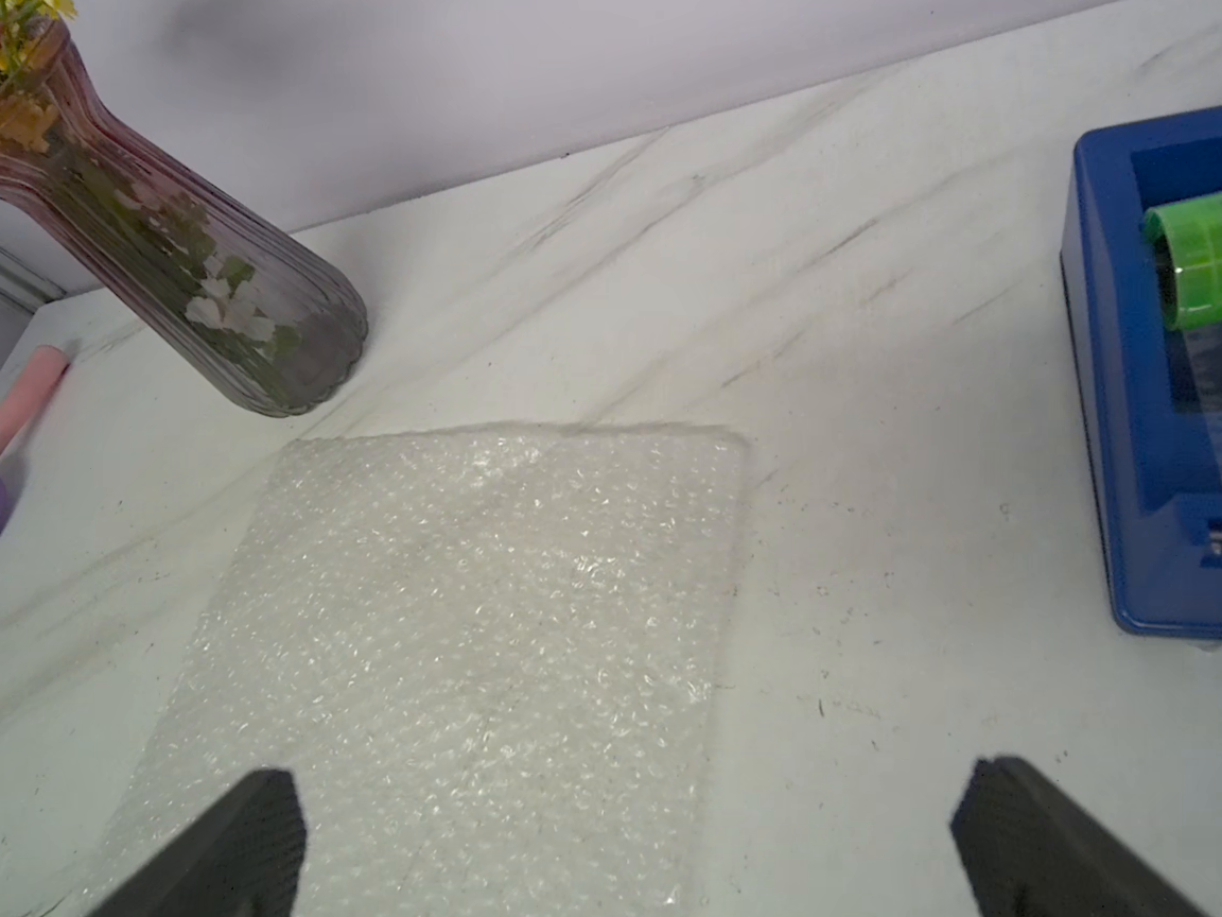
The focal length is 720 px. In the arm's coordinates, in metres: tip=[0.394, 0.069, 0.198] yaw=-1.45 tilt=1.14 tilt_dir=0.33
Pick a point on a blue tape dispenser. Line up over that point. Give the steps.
Blue tape dispenser: pixel (1218, 391)
Spot straight below the gripper: (853, 900)
Gap right in the image: about 0.128 m
Gap up in the image: about 0.105 m
Image right, in the arm's axes = (cos(yaw), sin(yaw)) = (cos(-1.45), sin(-1.45)) = (0.121, -0.993)
Image up, in the arm's axes = (-sin(yaw), cos(yaw)) = (0.993, 0.121)
Move = gap right * image right + gap up * image up = 0.128 * (0.121, -0.993) + 0.105 * (0.993, 0.121) = (0.120, -0.114) m
New position = tip + move = (0.394, 0.069) + (0.120, -0.114) = (0.514, -0.045) m
Distance to move = sqrt(0.120^2 + (-0.114)^2) = 0.166 m
Lined up before the move (within 0.02 m)? 0.166 >= 0.02, so no
